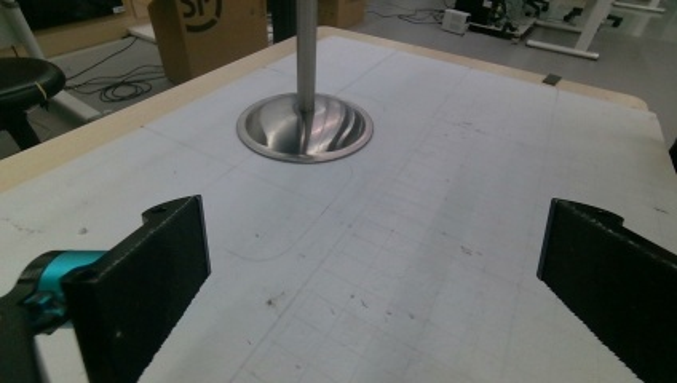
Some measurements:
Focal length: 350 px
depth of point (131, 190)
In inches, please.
It's about 11.3 in away.
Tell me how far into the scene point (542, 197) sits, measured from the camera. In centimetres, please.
Somewhere near 31.4 cm.
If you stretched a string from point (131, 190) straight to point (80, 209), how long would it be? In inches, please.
roughly 1.5 in
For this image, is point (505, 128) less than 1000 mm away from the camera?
Yes.
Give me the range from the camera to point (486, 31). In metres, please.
2.899 m.
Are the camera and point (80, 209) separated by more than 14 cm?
Yes.
